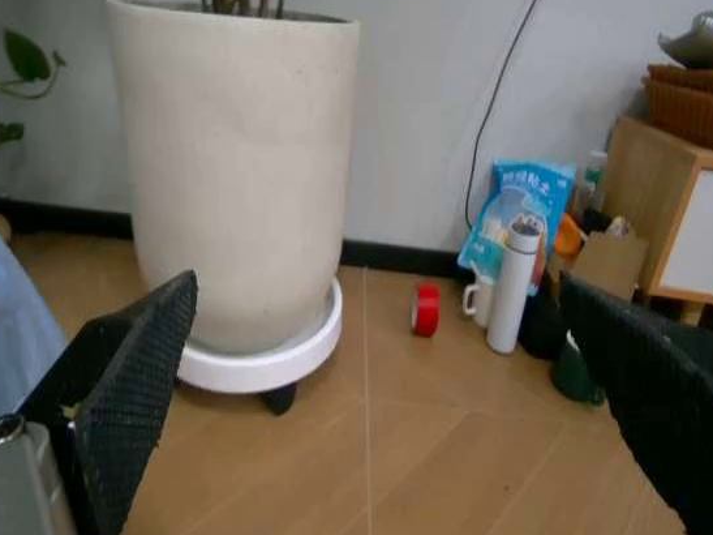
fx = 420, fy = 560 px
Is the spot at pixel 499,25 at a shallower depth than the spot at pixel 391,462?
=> No.
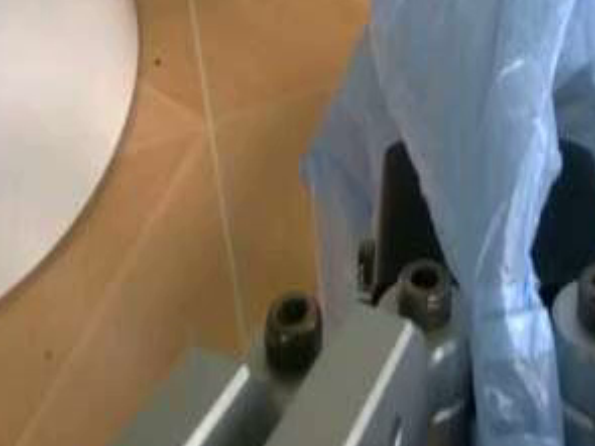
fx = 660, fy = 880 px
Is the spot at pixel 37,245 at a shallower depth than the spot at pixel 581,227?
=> No.
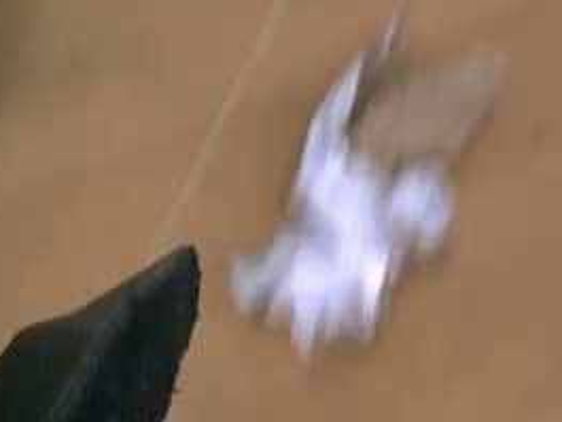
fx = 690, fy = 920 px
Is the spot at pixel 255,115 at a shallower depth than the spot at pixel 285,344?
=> No.
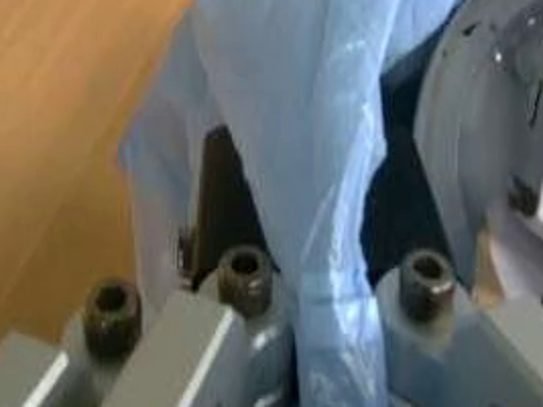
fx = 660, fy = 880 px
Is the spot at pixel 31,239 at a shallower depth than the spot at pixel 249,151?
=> No.
